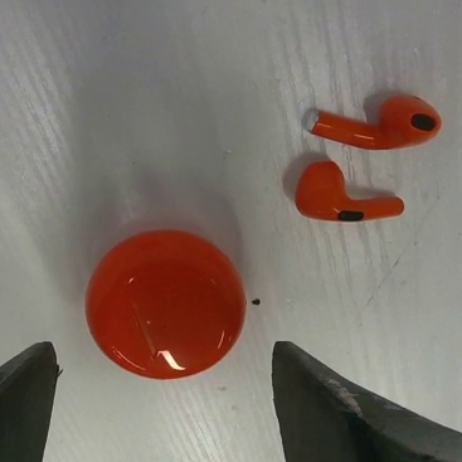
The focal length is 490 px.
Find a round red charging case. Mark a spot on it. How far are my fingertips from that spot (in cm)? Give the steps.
Where the fingertips would meet: at (160, 353), depth: about 14.9 cm
Round red charging case: at (165, 297), depth: about 14.1 cm
Forward = object depth - fingertip depth = 14.1 - 14.9 = -0.8 cm
Right of the fingertips: about 0.1 cm
Down from the fingertips: about -1.7 cm
Straight-line distance = sqrt(forward^2 + right^2 + down^2) = sqrt((-0.8)^2 + 0.1^2 + (-1.7)^2) = 1.9 cm
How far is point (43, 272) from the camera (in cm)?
16.1
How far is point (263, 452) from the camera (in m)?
0.197
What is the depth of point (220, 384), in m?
0.181
